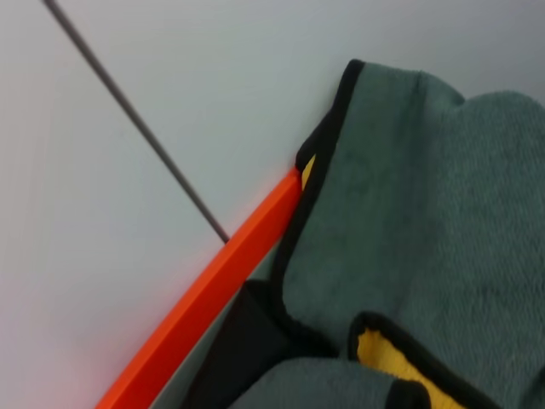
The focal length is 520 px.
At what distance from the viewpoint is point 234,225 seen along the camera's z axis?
10.73 inches

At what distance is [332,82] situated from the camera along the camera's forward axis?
0.292m

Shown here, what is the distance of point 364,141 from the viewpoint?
28.1cm

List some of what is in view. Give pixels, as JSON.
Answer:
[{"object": "orange strip", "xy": [205, 294]}]

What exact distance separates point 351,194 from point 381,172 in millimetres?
20

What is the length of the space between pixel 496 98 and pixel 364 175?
0.242 ft

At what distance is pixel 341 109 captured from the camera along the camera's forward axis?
0.282 m

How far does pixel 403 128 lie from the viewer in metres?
0.275

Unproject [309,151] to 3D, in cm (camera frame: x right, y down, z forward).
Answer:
(2.3, -3.1, 28.5)

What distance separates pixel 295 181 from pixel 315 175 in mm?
12

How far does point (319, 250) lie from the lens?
28.4 cm

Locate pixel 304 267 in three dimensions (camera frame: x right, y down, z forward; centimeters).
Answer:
(2.1, 3.4, 28.4)

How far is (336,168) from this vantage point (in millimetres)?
283

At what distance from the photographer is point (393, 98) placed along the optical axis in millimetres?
279
